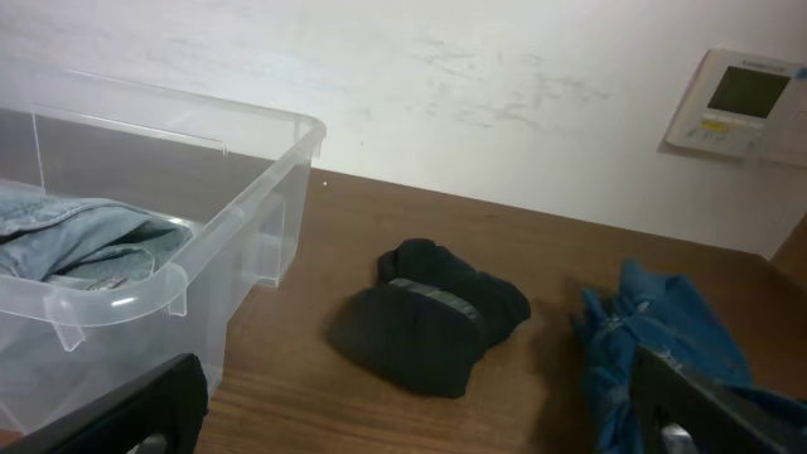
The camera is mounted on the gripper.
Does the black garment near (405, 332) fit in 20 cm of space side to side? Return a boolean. True
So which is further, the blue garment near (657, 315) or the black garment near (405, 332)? The blue garment.
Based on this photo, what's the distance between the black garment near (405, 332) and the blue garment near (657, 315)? 21.9 cm.
